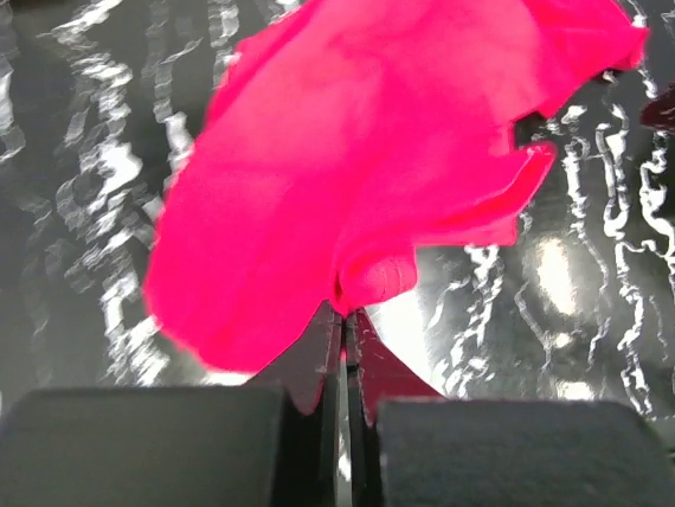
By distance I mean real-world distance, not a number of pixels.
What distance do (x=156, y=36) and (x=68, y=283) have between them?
0.223 meters

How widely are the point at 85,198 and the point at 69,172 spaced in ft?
0.085

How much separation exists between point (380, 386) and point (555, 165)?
0.393 meters

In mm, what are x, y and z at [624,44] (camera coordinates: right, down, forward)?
(247, -180, 385)

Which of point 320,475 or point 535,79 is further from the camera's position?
point 535,79

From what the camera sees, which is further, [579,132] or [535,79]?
[579,132]

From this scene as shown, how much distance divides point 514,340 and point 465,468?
403 mm

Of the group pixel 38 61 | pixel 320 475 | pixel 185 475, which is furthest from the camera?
pixel 38 61

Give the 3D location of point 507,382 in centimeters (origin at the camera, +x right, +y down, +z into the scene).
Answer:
(14.9, 11.3, 39.9)

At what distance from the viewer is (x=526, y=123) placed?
408 mm

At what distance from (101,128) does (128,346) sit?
0.606 feet

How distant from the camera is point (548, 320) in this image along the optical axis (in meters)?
0.403

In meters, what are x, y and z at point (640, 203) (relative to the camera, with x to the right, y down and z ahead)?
(0.277, -0.046, 0.410)

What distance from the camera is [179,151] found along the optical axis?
395 millimetres

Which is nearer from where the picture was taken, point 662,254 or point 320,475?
point 320,475

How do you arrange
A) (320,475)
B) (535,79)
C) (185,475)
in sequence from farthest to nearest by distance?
1. (535,79)
2. (320,475)
3. (185,475)

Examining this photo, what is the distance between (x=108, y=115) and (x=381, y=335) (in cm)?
29.8

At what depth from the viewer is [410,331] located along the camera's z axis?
0.398 m

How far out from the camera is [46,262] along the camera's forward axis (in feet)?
1.271

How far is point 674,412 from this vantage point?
40.5cm

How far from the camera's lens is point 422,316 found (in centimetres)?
39.8

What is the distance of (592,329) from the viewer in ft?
1.326

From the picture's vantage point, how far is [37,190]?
38.9 centimetres
